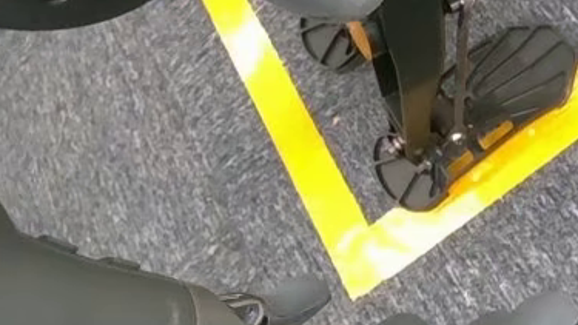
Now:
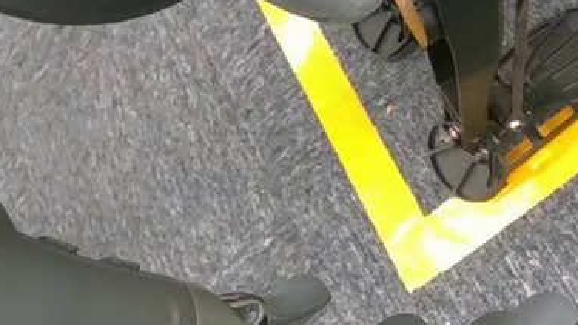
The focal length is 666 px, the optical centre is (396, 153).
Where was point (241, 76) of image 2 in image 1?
[189, 83]
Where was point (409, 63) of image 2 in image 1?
[356, 76]
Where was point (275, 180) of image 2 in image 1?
[221, 188]
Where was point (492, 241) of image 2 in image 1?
[434, 250]
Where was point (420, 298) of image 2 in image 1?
[362, 305]
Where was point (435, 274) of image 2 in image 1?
[378, 283]
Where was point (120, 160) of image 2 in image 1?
[63, 166]
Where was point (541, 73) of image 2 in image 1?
[483, 88]
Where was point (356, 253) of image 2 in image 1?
[301, 261]
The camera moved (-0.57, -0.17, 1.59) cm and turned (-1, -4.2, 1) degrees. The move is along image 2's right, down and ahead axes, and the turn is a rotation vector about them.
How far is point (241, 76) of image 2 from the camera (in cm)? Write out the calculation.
Match in image 1: (189, 83)
Lens distortion: small
With the camera's turn undone = (189, 83) rotated by (1, 4.2, -1) degrees = (240, 76)
Shift in x = 240 - 241 = -1 px, too small to triangulate
Depth: about 90.2 cm
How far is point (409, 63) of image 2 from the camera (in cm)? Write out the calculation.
Match in image 1: (356, 76)
Lens distortion: small
With the camera's turn undone = (356, 76) rotated by (1, 4.2, -1) degrees = (403, 65)
Shift in x = 403 - 409 = -6 px, too small to triangulate
Depth: about 75.4 cm
